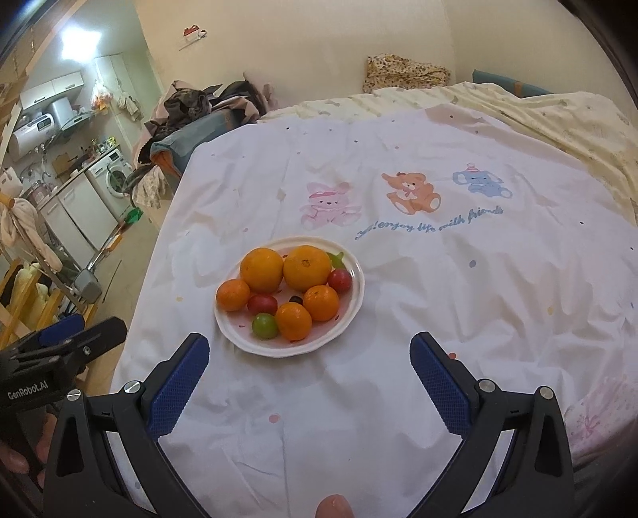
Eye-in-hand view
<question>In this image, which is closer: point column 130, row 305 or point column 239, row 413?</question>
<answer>Point column 239, row 413 is nearer.</answer>
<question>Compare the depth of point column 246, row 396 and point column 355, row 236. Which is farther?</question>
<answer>Probably point column 355, row 236.</answer>
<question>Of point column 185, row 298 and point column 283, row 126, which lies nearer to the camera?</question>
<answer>Point column 185, row 298 is nearer the lens.</answer>
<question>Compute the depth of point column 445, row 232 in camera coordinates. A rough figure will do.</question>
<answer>Looks like 13 in.</answer>
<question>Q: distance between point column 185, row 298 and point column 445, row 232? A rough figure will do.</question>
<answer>Somewhere around 16 in.</answer>
